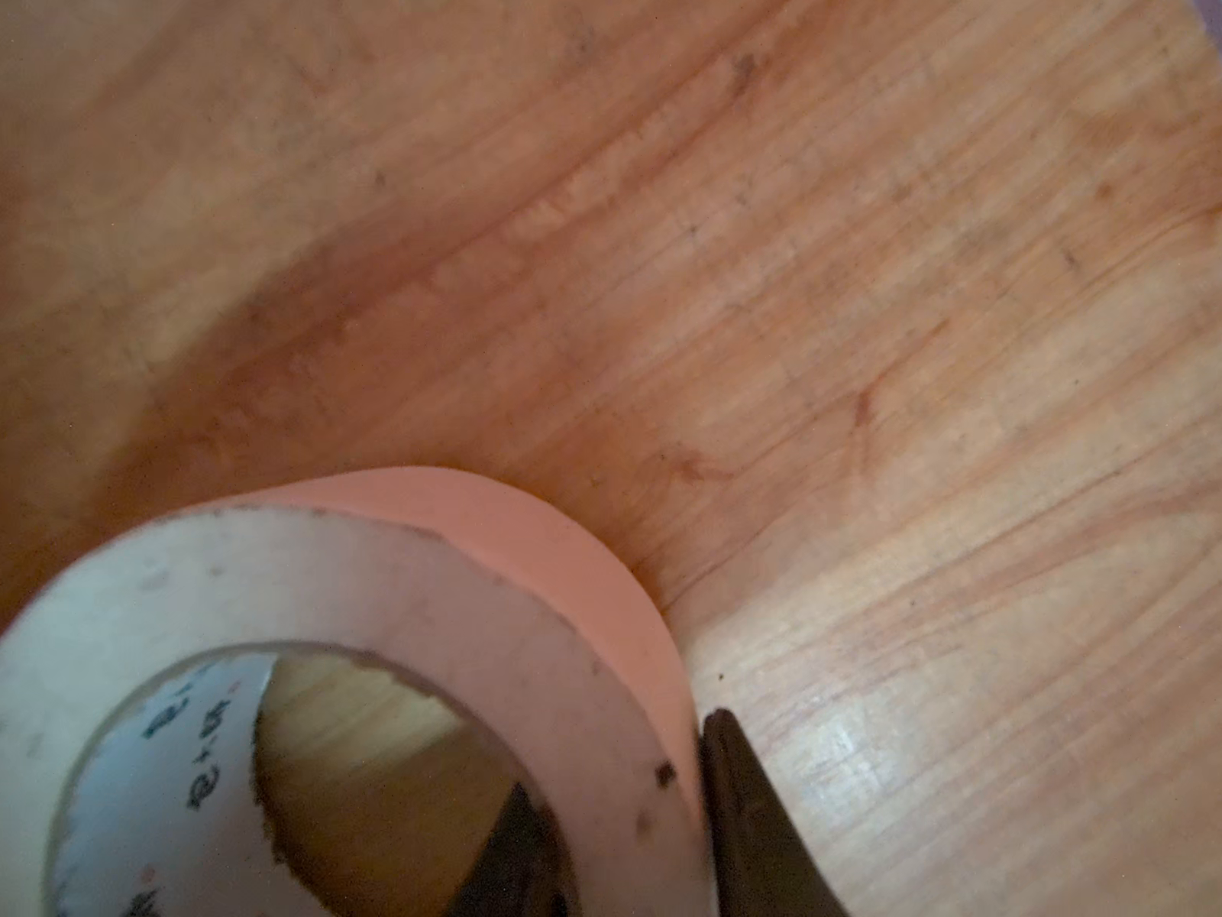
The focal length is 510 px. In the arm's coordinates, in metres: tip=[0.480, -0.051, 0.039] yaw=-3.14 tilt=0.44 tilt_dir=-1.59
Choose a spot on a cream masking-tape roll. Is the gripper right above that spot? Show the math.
Cream masking-tape roll: pixel (98, 813)
Spot straight below the gripper: (644, 742)
Error right in the image ≈ -0.082 m
Error up in the image ≈ -0.001 m
Image right, in the arm's axes = (cos(yaw), sin(yaw)) = (cos(-3.14), sin(-3.14)) = (-1.000, -0.002)
Image up, in the arm's axes = (-sin(yaw), cos(yaw)) = (0.002, -1.000)
Move = error right * image right + error up * image up = -0.082 * (-1.000, -0.002) + (-0.001) * (0.002, -1.000) = (0.082, 0.001) m
New position = tip + move = (0.480, -0.051) + (0.082, 0.001) = (0.562, -0.050) m
Length of the move = sqrt(0.082^2 + 0.001^2) = 0.082 m
Lined up (within 0.02 m)? 0.082 >= 0.02, so no
